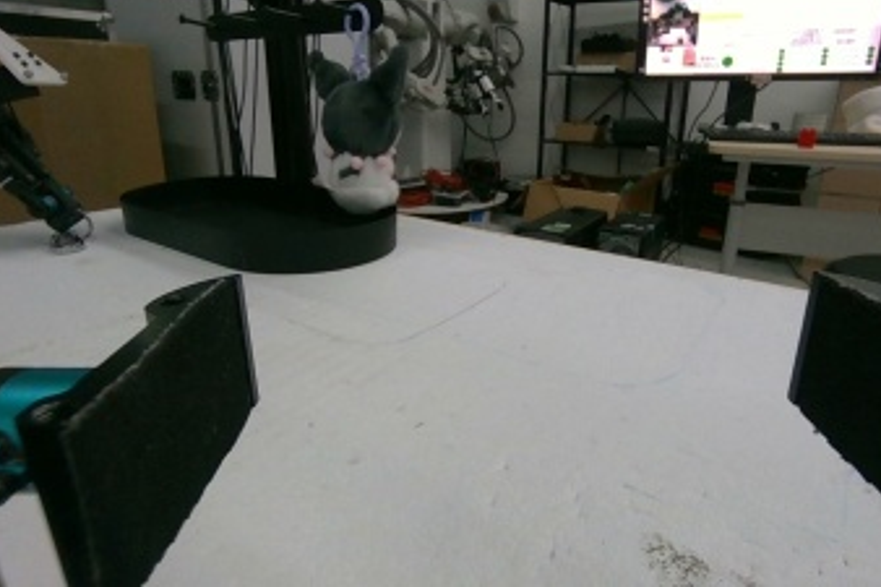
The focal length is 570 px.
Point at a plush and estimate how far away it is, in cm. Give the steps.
Position in the image: (358, 121)
Edge pixels: (359, 80), (363, 213)
Size in the image = √((363 − 359)² + (213 − 80)²) = 133 px
Real size ≈ 10.9 cm
Depth = focal length × real size / size in the image = 570 × 10.9 / 133 = 46.7 cm
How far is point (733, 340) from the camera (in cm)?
31.2
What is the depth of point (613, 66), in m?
2.937
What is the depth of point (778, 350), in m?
0.300
